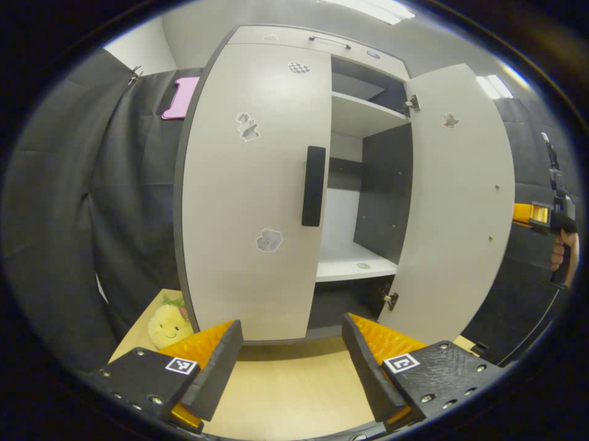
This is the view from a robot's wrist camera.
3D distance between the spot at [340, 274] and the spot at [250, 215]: 9.9 inches
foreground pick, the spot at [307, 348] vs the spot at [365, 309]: the spot at [307, 348]
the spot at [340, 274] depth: 16.6 inches
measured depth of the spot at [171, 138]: 23.4 inches
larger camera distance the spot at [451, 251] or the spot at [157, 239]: the spot at [157, 239]
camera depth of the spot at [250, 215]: 12.5 inches
